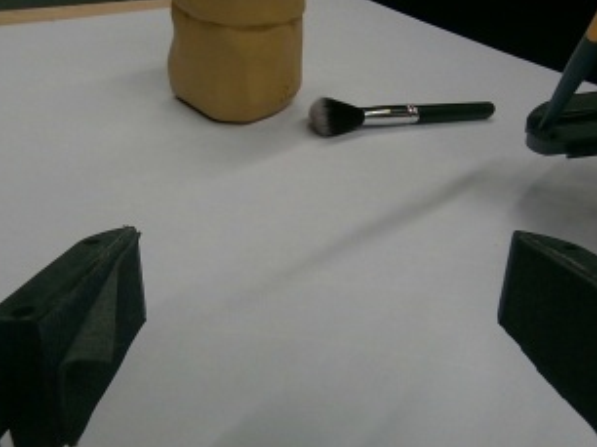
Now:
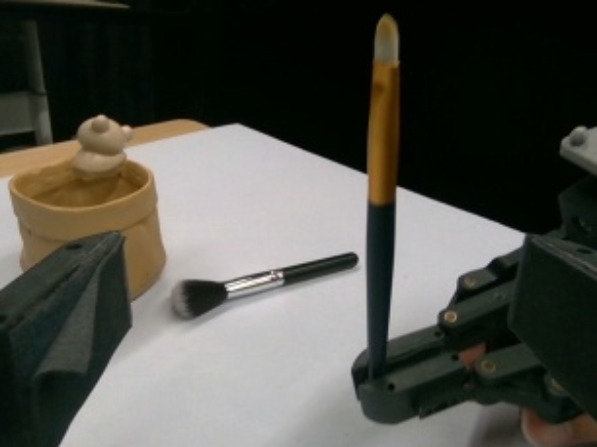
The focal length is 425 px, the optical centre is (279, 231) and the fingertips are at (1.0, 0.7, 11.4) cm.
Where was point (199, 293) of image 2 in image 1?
[339, 112]
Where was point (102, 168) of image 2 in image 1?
out of view
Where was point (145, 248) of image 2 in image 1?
[288, 56]
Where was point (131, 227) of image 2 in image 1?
[283, 25]
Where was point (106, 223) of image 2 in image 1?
[264, 10]
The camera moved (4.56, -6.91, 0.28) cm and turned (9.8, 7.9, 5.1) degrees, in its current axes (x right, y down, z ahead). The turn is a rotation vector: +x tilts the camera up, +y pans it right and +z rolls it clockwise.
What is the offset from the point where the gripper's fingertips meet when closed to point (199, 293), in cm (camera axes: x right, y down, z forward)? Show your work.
Same point in image 1: (339, 112)
Lens distortion: small
With the camera's turn undone = (339, 112) rotated by (-9.8, -7.9, -5.1) degrees = (272, 186)
Disparity in y = 186 − 293 = -107 px
Pixels from centre = 186 − 231 = -45 px
Depth = (focal length × move down − pixels from centre × move ahead) ÷ disparity = (425 × (-6.91) − (-45) × 0.28) ÷ (-107) = (-2936.75 − (-12.6)) ÷ (-107) = -2924.15 ÷ (-107) = 27.3 cm
Right of the camera = (x − centre x) × depth ÷ focal length = (199 − 279) × 27.3 ÷ 425 = -5.1 cm
Down from the camera = (y − centre y) × depth ÷ focal length = (293 − 231) × 27.3 ÷ 425 = 4.0 cm
From the fingertips = (right, down, depth) − fingertips = (-5.1, 4.0, 27.3) − (1.0, 0.7, 11.4) = (-6.1, 3.3, 15.9) cm
Would the fingertips close on that exact spot? no
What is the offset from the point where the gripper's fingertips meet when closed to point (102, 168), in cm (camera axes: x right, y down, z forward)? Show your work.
Same point in image 1: out of view, so can't triangulate
Estimated depth ≈ 26.1 cm
Right of the camera = (x − centre x) × depth ÷ focal length = (102 − 279) × 26.1 ÷ 425 = -10.9 cm
Down from the camera = (y − centre y) × depth ÷ focal length = (168 − 231) × 26.1 ÷ 425 = -3.9 cm
From the fingertips = (right, down, depth) − fingertips = (-10.9, -3.9, 26.1) − (1.0, 0.7, 11.4) = (-11.9, -4.6, 14.7) cm
Would the fingertips close on that exact spot? no
